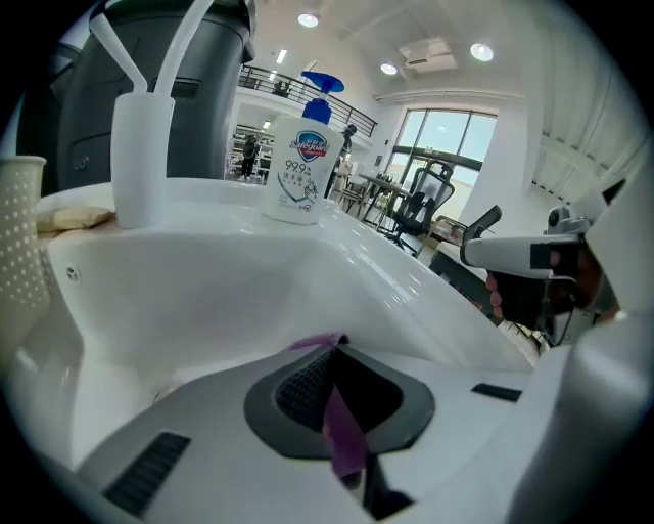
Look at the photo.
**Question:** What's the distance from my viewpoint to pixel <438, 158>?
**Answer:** around 349.8 centimeters

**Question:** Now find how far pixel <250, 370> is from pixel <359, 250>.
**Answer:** around 13.5 centimeters

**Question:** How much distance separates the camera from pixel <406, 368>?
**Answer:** around 6.6 centimeters

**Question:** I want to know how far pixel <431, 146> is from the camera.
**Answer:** around 357.8 centimeters

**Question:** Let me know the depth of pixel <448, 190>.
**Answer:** around 135.4 centimeters

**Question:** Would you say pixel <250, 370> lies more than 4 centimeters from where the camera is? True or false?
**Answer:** true

